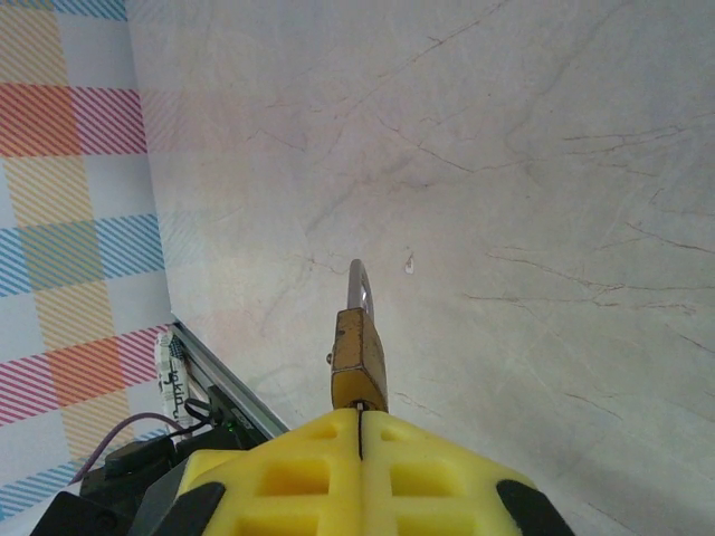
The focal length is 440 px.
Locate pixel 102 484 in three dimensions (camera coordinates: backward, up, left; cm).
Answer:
(-34.2, -16.9, 19.7)

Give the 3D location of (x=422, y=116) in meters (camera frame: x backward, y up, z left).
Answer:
(-0.180, 0.063, -0.029)

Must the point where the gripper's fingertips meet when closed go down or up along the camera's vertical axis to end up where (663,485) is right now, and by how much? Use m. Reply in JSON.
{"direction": "down", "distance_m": 0.029}

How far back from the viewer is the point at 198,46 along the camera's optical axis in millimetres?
369

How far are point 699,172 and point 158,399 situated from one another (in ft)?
2.468

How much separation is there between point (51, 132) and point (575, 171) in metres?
0.648

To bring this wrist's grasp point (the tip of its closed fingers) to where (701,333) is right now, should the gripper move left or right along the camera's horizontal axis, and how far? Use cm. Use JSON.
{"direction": "right", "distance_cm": 9.1}

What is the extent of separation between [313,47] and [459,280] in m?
0.150

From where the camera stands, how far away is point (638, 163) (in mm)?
120

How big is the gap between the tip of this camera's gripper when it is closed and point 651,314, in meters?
0.092

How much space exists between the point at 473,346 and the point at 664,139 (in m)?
0.099

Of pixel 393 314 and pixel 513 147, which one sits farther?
pixel 393 314

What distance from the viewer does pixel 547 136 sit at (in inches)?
5.48

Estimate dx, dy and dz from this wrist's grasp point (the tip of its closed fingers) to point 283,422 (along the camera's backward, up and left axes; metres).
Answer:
(-0.273, -0.093, 0.059)

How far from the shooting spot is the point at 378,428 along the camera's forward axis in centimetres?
8.1

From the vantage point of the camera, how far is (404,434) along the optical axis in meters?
0.078

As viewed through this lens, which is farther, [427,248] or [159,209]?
[159,209]

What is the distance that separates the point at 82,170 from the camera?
0.592 m

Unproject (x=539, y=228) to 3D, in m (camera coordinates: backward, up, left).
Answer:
(-0.147, 0.014, -0.063)

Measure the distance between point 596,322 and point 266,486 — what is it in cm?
11.5

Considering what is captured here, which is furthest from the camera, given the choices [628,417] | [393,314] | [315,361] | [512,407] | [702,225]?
[315,361]

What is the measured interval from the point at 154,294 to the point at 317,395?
46.4 cm

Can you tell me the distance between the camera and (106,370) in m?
0.650

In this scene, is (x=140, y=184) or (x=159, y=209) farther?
(x=140, y=184)

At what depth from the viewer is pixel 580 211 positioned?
0.443ft

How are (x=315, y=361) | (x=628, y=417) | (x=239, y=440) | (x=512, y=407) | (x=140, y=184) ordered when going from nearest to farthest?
(x=628, y=417), (x=512, y=407), (x=315, y=361), (x=239, y=440), (x=140, y=184)

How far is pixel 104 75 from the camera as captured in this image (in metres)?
0.589
